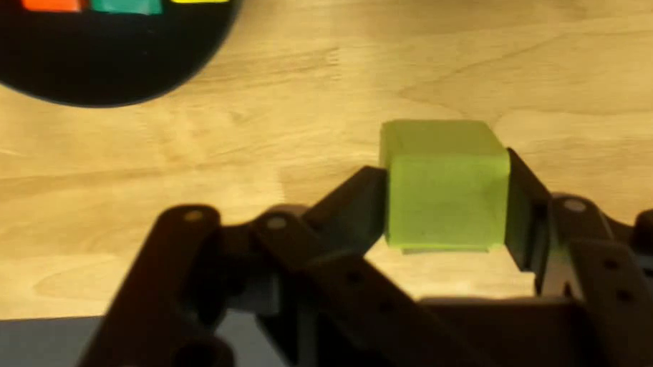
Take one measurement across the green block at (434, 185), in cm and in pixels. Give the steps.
Physical size ≈ 3.2 cm
Opposite edges: (389, 185), (508, 185)
Apparent size = 508 - 389 = 119 px
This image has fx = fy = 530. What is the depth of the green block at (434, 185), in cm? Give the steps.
Depth = focal length · physical size / apparent size = 530 · 3.2 / 119 = 14.3 cm
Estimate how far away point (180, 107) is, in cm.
33.8
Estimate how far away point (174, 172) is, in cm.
36.6
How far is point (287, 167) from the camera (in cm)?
35.8
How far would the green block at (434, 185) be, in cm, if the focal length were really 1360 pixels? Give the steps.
Depth = focal length · physical size / apparent size = 1360 · 3.2 / 119 = 36.6 cm
